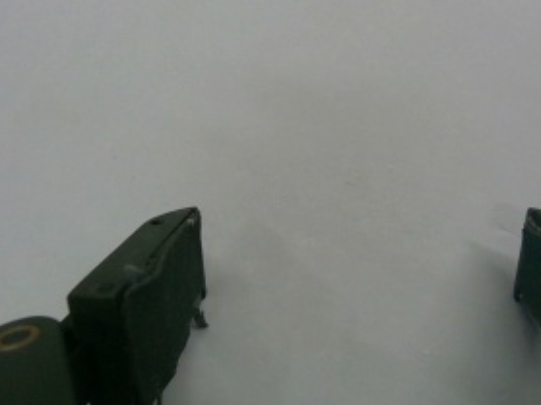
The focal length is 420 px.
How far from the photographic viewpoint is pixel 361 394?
0.093 metres

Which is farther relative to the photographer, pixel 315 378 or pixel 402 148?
pixel 402 148

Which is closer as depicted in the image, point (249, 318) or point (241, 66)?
point (249, 318)

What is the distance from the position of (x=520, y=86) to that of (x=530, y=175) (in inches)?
1.39

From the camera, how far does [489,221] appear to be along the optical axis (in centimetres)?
10.9

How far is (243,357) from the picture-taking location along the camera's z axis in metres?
0.100

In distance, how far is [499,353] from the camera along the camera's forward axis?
9.3 cm

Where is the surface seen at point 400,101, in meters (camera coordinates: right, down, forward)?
(0.042, -0.033, 0.132)

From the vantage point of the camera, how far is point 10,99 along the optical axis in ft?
0.481

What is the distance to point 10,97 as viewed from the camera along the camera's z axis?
14.7 centimetres

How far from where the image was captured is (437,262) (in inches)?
4.16

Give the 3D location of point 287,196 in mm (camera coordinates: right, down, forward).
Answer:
(5, -2, 120)

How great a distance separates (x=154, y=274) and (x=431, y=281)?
0.225ft

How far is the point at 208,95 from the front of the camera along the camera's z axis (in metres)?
0.140

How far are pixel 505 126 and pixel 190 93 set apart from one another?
0.330 feet

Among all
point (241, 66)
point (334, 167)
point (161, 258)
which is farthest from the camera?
point (241, 66)

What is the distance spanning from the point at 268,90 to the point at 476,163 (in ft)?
0.227

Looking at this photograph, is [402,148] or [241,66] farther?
[241,66]

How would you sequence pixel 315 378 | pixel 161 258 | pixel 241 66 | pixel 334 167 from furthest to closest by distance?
1. pixel 241 66
2. pixel 334 167
3. pixel 315 378
4. pixel 161 258

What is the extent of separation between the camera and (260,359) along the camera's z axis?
0.100m

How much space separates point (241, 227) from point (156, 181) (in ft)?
0.097

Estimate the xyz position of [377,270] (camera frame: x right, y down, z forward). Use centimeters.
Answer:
(2.8, 1.8, 10.7)

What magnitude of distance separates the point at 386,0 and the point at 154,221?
0.126 metres
